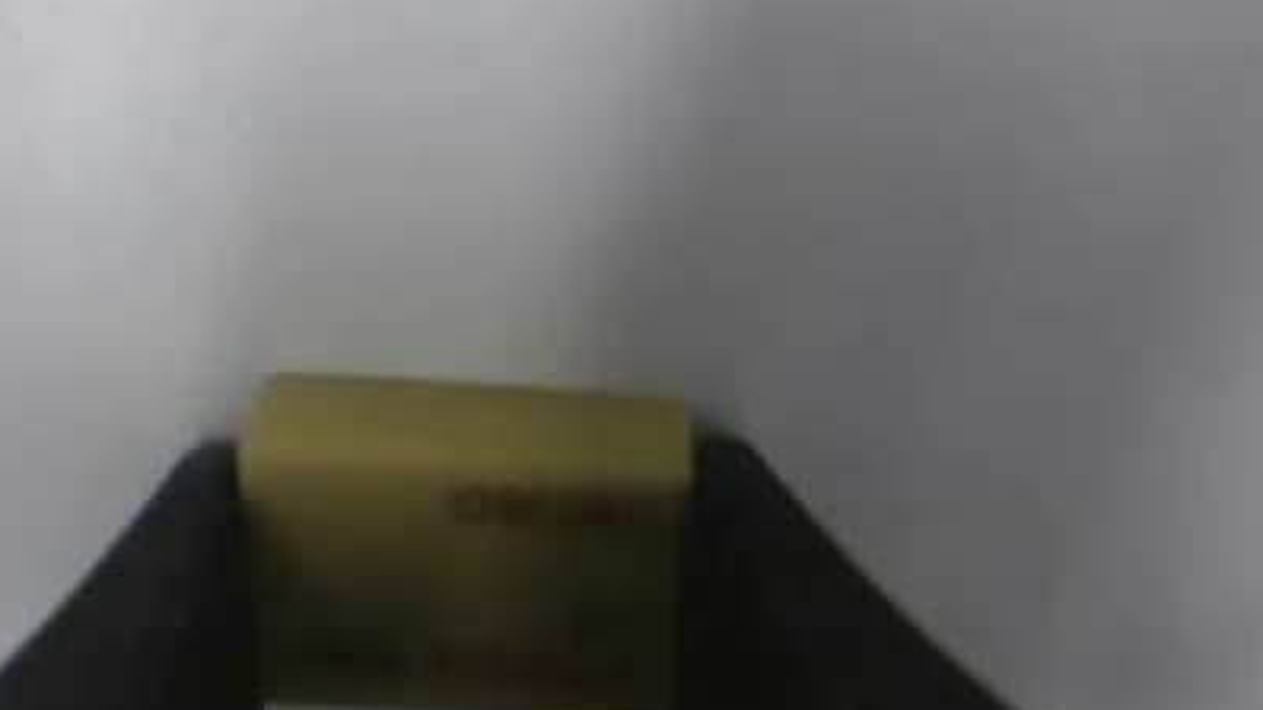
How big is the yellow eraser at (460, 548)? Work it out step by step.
Actual size ~ 2.8 cm
Endpoints: (253, 534), (675, 563)
Size in pixels = sqrt((675 - 253)**2 + (563 - 534)**2) = 423 px
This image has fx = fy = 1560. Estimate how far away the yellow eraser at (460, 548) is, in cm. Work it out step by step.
Distance = focal length * actual size / size in pixels = 1560 * 2.8 / 423 = 10.3 cm
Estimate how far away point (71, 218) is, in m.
0.11
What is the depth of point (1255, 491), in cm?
11.3
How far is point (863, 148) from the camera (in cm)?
10.4
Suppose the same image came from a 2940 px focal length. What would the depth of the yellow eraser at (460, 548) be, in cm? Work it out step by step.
Distance = focal length * actual size / size in pixels = 2940 * 2.8 / 423 = 19.5 cm
